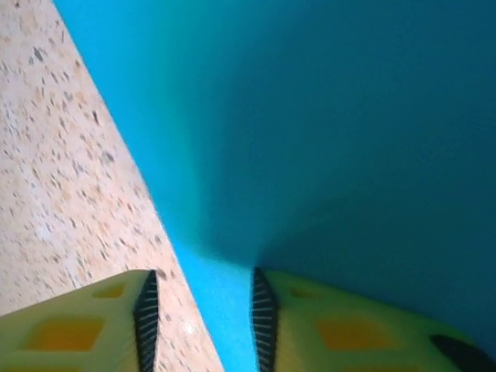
Aiming the end effector at the paper seen at (341, 28) requires, in the camera image, a move up.
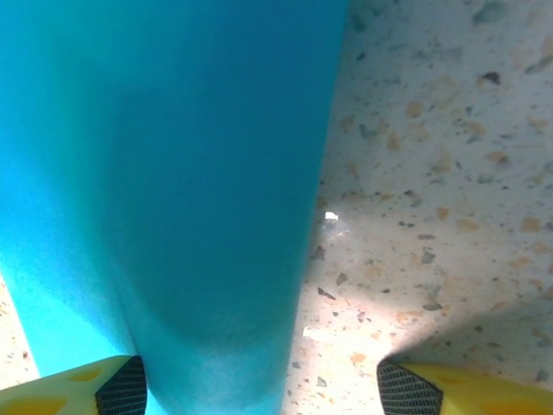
Aiming the end effector at the paper seen at (140, 133) requires, in the camera image, a move up.
